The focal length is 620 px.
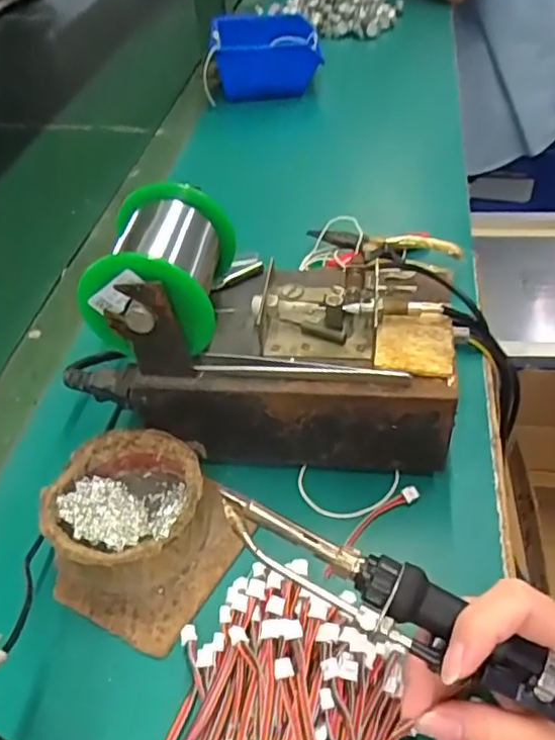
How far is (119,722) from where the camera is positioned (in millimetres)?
278

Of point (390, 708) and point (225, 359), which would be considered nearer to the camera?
point (390, 708)

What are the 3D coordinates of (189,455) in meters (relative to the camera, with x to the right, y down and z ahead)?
(-0.048, 0.047, 0.336)

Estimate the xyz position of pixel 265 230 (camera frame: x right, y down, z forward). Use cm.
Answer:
(-2.0, -22.9, 104.2)

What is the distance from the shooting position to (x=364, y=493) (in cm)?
37.4

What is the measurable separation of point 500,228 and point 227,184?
0.610 metres

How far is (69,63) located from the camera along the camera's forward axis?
1.255 m

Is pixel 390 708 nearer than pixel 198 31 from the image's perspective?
Yes

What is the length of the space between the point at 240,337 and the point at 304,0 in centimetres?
95.2

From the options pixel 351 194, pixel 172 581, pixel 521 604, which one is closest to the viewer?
pixel 521 604

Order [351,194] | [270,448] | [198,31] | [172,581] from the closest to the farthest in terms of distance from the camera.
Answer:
1. [172,581]
2. [270,448]
3. [198,31]
4. [351,194]

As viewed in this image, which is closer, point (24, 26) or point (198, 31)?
point (198, 31)

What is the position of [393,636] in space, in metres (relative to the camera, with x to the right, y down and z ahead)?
(0.043, 0.099, 0.223)

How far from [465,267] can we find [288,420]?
0.239m

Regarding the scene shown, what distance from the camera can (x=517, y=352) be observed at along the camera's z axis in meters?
0.976

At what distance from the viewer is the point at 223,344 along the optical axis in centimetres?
37.7

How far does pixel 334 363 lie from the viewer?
33.8 cm

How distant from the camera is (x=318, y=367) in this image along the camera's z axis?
0.334 meters

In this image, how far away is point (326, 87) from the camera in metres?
0.785

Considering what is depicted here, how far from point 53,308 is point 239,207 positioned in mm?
553

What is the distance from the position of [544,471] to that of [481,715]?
3.273 feet

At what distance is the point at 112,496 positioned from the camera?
1.155 feet

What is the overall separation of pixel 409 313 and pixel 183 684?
0.228m
